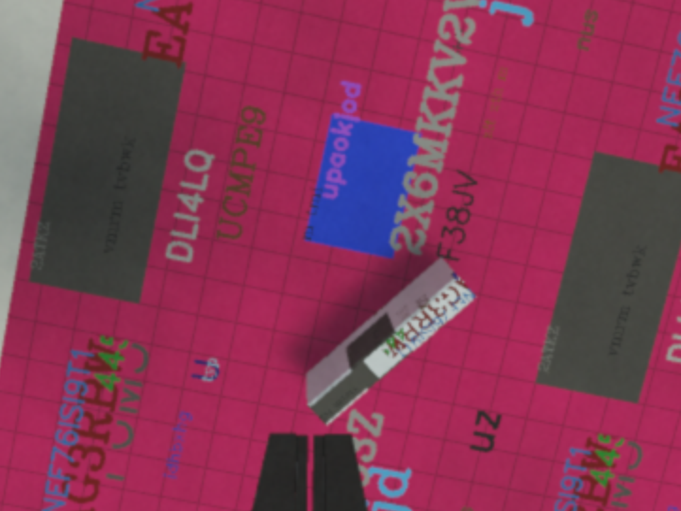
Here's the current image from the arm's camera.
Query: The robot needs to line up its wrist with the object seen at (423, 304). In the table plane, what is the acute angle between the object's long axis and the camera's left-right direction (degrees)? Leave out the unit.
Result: 41
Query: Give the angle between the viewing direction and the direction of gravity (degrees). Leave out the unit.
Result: 11
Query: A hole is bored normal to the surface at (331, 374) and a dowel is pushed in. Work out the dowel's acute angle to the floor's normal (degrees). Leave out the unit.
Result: 89
